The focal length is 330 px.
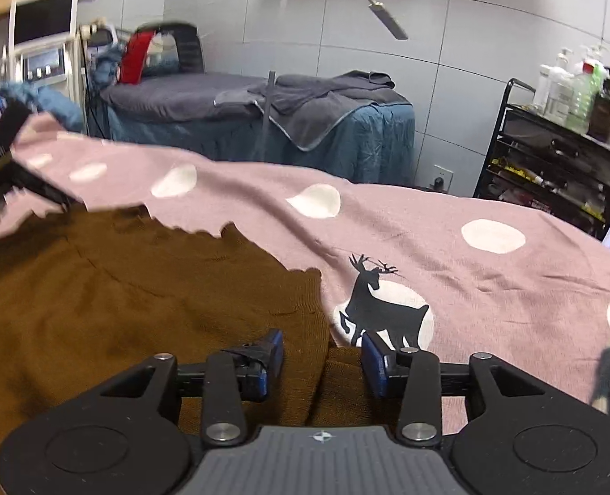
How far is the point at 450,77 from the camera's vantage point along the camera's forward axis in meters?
1.020

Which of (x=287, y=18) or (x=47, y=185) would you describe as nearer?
(x=47, y=185)

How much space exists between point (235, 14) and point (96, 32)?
34.99 inches

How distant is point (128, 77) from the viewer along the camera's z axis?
4.673ft

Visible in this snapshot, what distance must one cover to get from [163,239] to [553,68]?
2.839 ft

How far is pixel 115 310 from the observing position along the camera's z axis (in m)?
0.192

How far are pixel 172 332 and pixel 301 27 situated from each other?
5.193 feet

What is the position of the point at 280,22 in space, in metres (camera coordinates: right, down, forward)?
(-0.139, -1.122, 1.385)

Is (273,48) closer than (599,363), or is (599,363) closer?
(599,363)

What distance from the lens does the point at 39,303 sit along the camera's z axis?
0.197m

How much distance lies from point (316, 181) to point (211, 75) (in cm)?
151.0

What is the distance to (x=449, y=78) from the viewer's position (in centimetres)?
102.5

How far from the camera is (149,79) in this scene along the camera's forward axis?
151.2 cm

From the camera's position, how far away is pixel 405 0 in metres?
0.980

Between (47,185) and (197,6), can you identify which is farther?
(197,6)

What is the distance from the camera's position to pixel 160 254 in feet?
0.880

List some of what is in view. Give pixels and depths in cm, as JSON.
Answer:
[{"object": "brown knit garment", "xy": [120, 301], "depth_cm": 20.2}, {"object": "black trolley", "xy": [558, 158], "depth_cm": 53.5}, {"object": "treatment bed", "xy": [276, 110], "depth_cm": 74.9}, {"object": "pink spotted cover", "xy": [477, 275], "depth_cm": 23.6}]

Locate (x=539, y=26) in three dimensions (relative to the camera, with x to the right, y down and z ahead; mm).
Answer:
(760, -746, 708)
